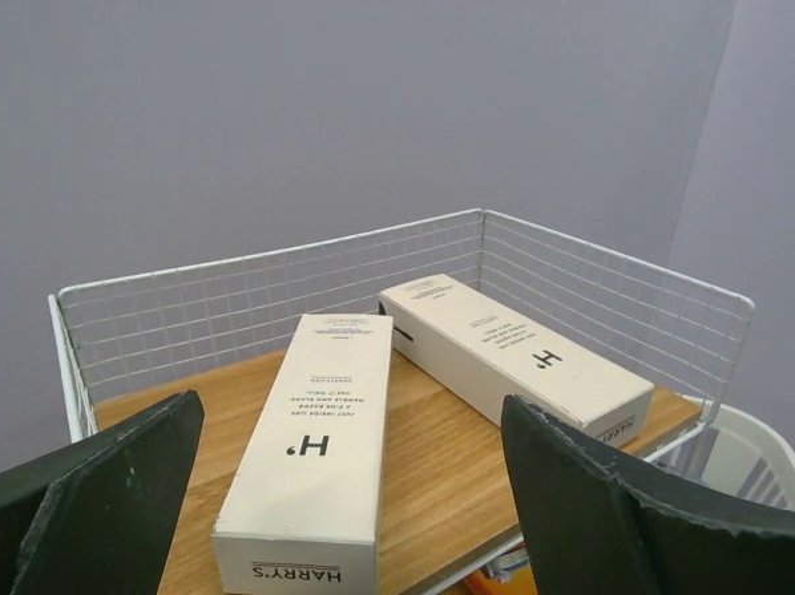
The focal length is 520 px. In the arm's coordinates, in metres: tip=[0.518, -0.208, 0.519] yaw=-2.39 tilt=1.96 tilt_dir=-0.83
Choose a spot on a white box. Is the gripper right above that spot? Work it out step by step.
White box: pixel (299, 517)
Spot straight below the gripper: (355, 542)
Error right in the image ≈ -0.019 m
Error up in the image ≈ 0.009 m
Image right, in the arm's axes = (cos(yaw), sin(yaw)) = (cos(-2.39), sin(-2.39)) = (-0.731, -0.683)
Image up, in the arm's axes = (-sin(yaw), cos(yaw)) = (0.683, -0.731)
Move = error right · image right + error up · image up = -0.019 · (-0.731, -0.683) + 0.009 · (0.683, -0.731) = (0.020, 0.006) m
New position = tip + move = (0.518, -0.208) + (0.020, 0.006) = (0.538, -0.202) m
Distance to move = √(0.020² + 0.006²) = 0.021 m
Lined up (within 0.02 m)? 0.021 ≥ 0.02, so no
